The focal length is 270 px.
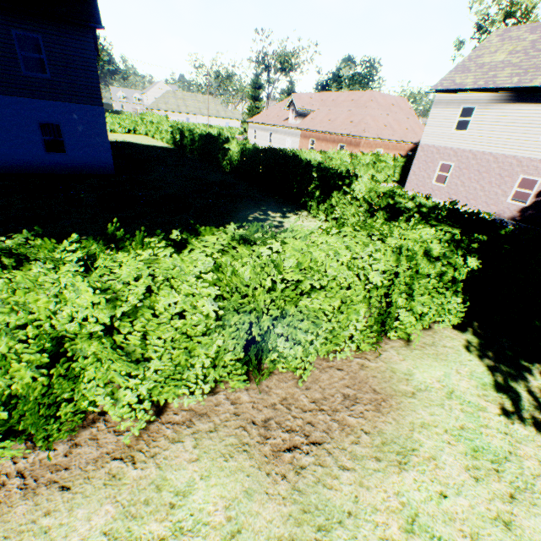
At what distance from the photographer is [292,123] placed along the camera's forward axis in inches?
1356

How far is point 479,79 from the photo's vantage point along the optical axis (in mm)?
17312

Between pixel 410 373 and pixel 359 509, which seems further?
pixel 410 373

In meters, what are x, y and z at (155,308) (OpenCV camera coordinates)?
(-1.26, 0.42, 2.97)

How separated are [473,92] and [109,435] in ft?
80.1

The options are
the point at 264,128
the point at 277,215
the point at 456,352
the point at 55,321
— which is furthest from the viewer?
the point at 264,128

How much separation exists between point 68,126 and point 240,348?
1712 centimetres

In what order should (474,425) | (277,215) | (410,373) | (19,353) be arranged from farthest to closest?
(277,215) → (410,373) → (474,425) → (19,353)

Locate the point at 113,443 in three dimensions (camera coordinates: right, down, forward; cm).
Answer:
(-197, 217, 340)

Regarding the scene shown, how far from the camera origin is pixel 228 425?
147 inches

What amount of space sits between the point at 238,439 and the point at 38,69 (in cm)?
2825

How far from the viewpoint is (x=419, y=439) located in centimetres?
387

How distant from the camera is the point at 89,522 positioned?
8.97 ft

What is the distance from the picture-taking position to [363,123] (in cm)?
2614

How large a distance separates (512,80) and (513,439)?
68.5 ft

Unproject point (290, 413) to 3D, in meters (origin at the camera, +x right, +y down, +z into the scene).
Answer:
(0.29, 2.12, 4.00)

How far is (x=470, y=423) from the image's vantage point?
13.7 feet

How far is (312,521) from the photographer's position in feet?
9.61

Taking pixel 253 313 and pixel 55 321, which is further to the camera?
pixel 253 313

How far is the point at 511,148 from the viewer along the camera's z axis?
53.0ft

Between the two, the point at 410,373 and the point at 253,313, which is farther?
the point at 410,373

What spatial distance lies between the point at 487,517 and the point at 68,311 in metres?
5.13

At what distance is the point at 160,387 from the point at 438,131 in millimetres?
23895
